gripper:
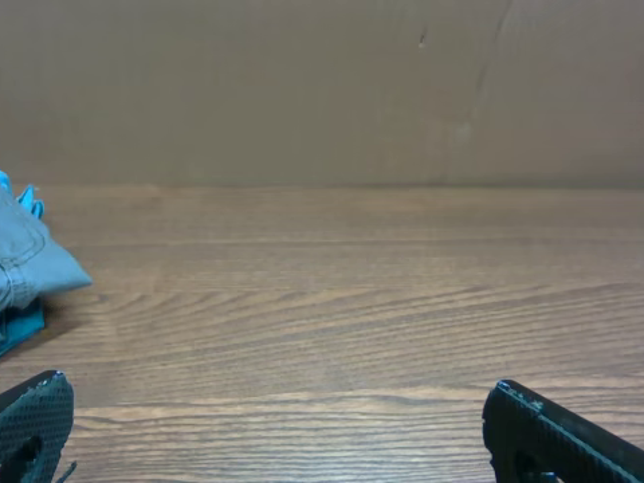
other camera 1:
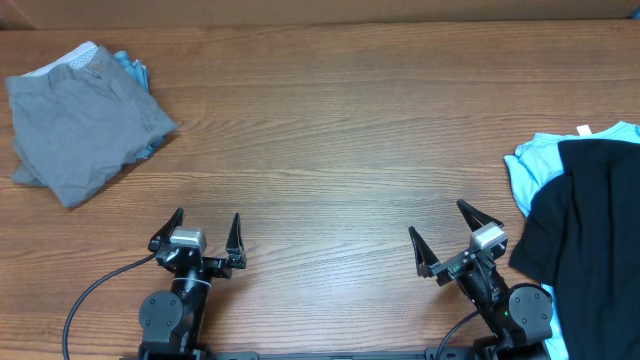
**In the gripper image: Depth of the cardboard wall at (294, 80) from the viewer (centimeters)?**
54.4

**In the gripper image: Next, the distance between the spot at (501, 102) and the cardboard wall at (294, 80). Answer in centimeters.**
29.5

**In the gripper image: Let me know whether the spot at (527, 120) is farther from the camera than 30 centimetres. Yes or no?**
yes

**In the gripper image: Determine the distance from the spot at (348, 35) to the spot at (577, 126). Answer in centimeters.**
38.8

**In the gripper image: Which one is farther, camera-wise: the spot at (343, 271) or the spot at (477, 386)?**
spot at (343, 271)

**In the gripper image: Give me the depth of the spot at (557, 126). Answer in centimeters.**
67.3

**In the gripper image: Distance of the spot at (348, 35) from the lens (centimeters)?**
52.6

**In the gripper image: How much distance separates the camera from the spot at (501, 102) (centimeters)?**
62.8

